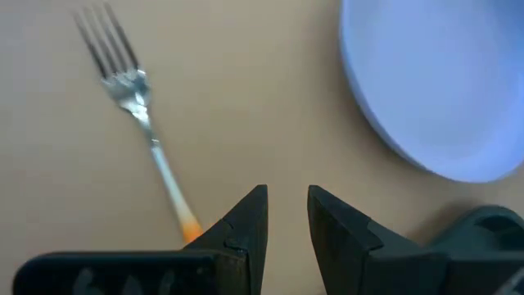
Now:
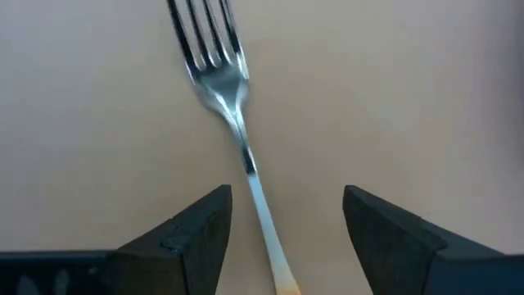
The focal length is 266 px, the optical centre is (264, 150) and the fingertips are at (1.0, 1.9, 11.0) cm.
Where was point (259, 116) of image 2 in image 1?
[159, 111]
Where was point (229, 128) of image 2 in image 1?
[137, 120]
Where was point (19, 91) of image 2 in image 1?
out of view
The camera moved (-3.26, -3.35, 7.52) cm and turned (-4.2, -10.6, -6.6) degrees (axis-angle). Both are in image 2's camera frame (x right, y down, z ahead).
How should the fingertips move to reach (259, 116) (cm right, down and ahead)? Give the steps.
Same point in image 1: (159, 111)
Lens distortion: small
Corrected for the turn = (159, 111) rotated by (4.2, 10.6, 6.6) degrees = (217, 85)
Parallax in x = 217 - 259 = -42 px
Pixels from centre = 217 - 264 = -47 px
Depth = (focal length * move right - pixels from centre * move ahead) / parallax = (266 * (-3.26) - (-47) * 7.52) / (-42) = (-867.16 - (-353.44)) / (-42) = -513.72 / (-42) = 12.2 cm
Right of the camera = (x - centre x) * depth / focal length = (259 - 264) * 12.2 / 266 = -0.2 cm
Down from the camera = (y - centre y) * depth / focal length = (116 - 150) * 12.2 / 266 = -1.6 cm
From the fingertips = (right, down, depth) - fingertips = (-0.2, -1.6, 12.2) - (1.0, 1.9, 11.0) = (-1.2, -3.5, 1.2) cm
Would the fingertips close on that exact spot? no
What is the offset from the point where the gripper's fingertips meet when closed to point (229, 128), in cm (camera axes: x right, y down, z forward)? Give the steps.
Same point in image 1: (137, 120)
Lens distortion: small
Corrected for the turn = (137, 120) rotated by (4.2, 10.6, 6.6) degrees = (197, 92)
Parallax in y = 92 - 128 = -36 px
Pixels from centre = 92 - 150 = -58 px
Depth = (focal length * move down - pixels from centre * move ahead) / parallax = (266 * (-3.35) - (-58) * 7.52) / (-36) = (-891.1 - (-436.16)) / (-36) = -454.94 / (-36) = 12.6 cm
Right of the camera = (x - centre x) * depth / focal length = (229 - 264) * 12.6 / 266 = -1.7 cm
Down from the camera = (y - centre y) * depth / focal length = (128 - 150) * 12.6 / 266 = -1.0 cm
From the fingertips = (right, down, depth) - fingertips = (-1.7, -1.0, 12.6) - (1.0, 1.9, 11.0) = (-2.7, -2.9, 1.6) cm
Would the fingertips close on that exact spot? no
